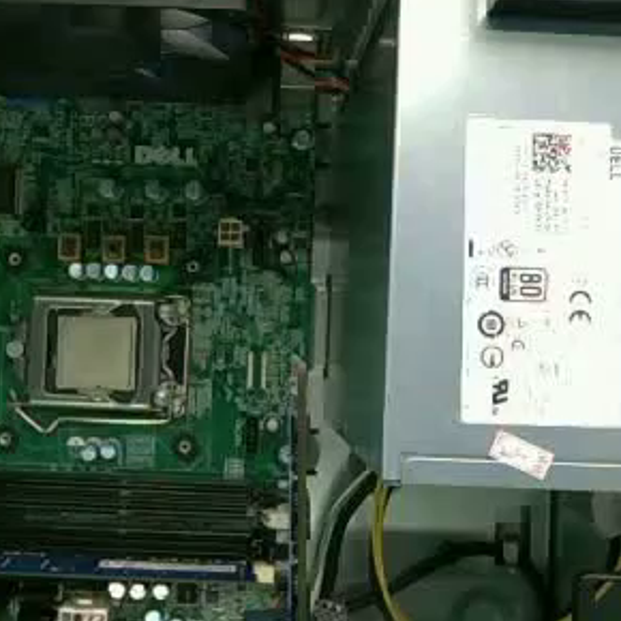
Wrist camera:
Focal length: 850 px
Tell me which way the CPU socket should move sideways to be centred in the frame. Right
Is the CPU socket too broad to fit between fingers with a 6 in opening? Nope
